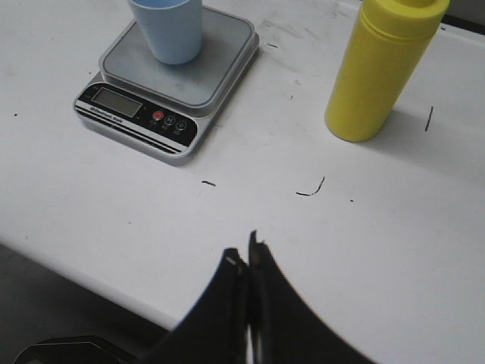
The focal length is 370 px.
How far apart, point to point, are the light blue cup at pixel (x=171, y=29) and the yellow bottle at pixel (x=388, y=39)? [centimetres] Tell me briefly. I get 19.7 centimeters.
